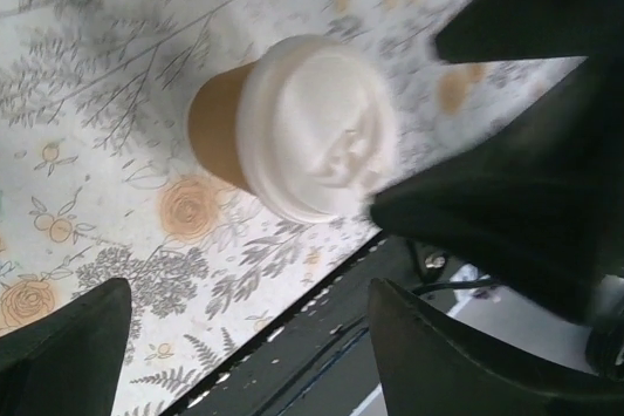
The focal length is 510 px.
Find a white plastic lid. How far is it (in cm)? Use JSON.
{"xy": [316, 118], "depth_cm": 22.5}
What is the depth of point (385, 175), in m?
0.256
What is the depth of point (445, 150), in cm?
44.1
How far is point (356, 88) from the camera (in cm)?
23.4
